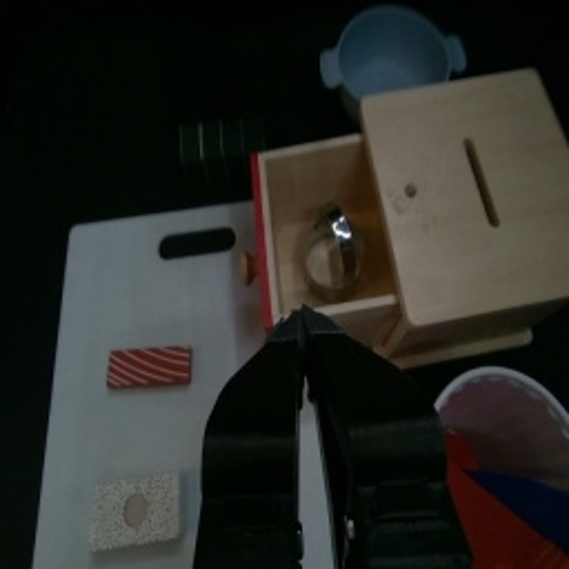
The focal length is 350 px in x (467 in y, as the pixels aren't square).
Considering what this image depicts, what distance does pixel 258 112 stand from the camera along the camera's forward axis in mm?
410

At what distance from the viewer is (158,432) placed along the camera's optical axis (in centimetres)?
30.8

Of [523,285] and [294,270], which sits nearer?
[523,285]

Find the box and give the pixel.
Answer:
[456,190]

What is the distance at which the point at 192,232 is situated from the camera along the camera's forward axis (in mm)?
365

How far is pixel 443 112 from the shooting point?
26.4 centimetres

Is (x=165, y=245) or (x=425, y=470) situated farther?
(x=165, y=245)

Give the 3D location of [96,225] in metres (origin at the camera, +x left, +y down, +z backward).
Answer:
(0.202, -0.048, -0.374)

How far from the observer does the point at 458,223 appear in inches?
9.54

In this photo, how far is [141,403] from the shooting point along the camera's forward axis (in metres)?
0.32

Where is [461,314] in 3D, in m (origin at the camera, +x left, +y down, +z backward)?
(-0.116, 0.014, -0.228)

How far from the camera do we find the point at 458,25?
1.448 ft

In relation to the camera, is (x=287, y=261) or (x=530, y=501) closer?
(x=530, y=501)

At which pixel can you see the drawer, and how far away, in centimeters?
[316,252], 32.4 centimeters

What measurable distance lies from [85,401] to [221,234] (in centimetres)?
17.3

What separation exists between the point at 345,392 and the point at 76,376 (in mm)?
323

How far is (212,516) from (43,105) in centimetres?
50.0

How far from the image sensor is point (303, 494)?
288 millimetres

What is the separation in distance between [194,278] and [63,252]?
147mm
